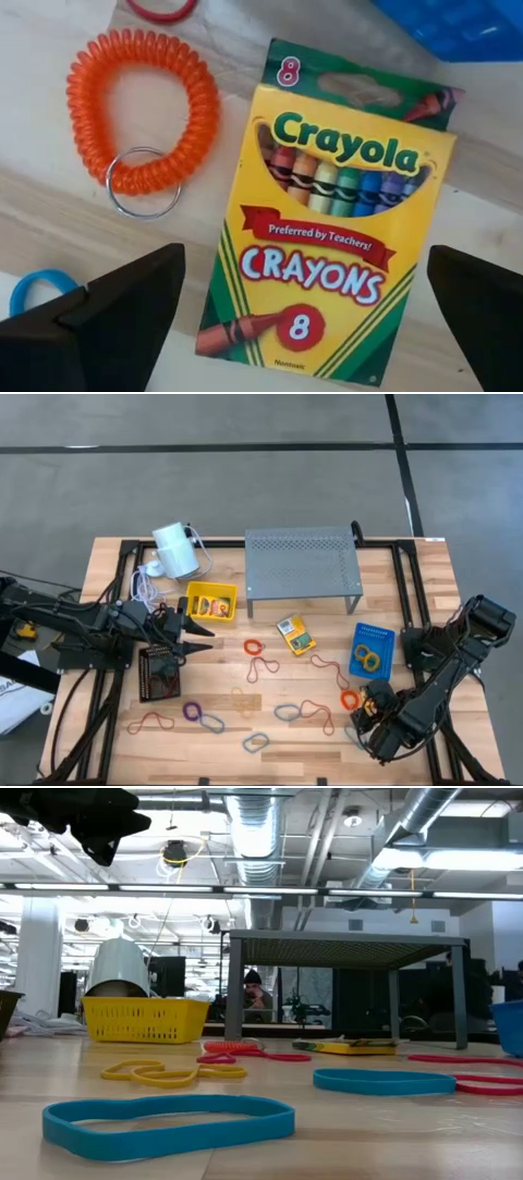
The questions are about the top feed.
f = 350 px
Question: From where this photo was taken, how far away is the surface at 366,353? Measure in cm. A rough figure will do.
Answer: I'd say 13 cm.

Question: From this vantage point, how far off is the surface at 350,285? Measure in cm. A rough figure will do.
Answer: Maybe 13 cm.

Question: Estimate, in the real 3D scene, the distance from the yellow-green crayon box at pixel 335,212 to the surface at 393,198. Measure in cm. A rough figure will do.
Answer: About 2 cm.

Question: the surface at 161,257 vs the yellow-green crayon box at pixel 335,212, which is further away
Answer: The yellow-green crayon box at pixel 335,212, it's more distant.

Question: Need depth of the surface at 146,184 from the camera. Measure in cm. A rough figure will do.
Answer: 12 cm or so.

